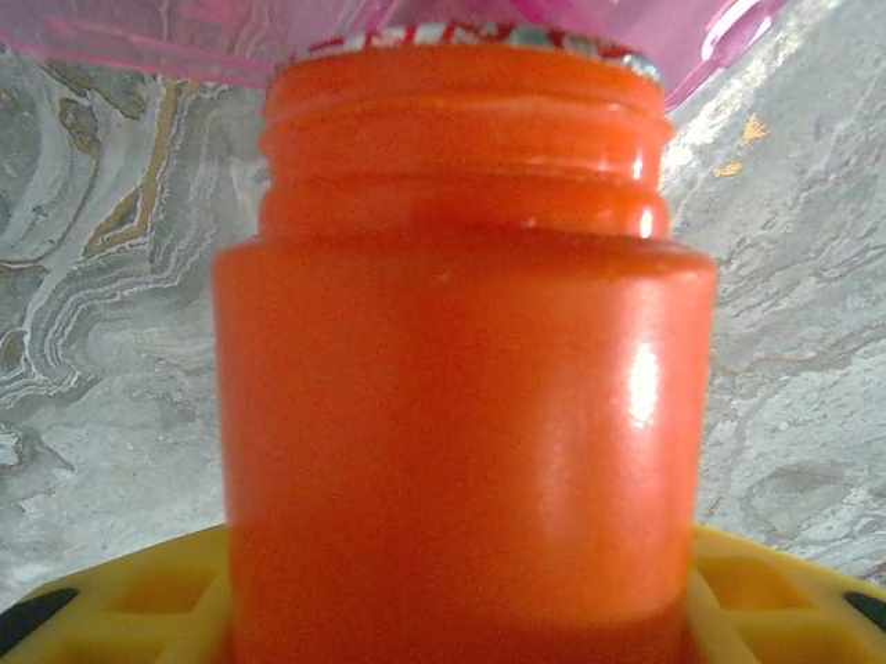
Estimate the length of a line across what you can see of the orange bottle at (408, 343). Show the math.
Physical span ~ 5.5 cm
Edge pixels: (219, 343), (708, 343)
Span in the image = 708 - 219 = 489 px
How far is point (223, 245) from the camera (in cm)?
11.2
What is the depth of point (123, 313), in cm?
12.2
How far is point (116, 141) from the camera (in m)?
0.10
